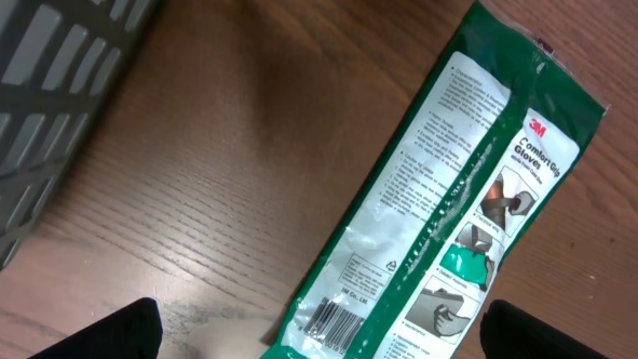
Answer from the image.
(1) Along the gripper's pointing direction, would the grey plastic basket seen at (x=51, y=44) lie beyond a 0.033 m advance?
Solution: Yes.
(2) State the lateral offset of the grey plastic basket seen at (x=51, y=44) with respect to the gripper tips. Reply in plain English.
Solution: The left/right displacement of the grey plastic basket seen at (x=51, y=44) relative to the tool tip is 0.087 m left.
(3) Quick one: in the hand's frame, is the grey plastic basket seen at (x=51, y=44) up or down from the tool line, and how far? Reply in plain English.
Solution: In the gripper's own frame, the grey plastic basket seen at (x=51, y=44)'s up/down displacement from the approach line is 0.066 m up.
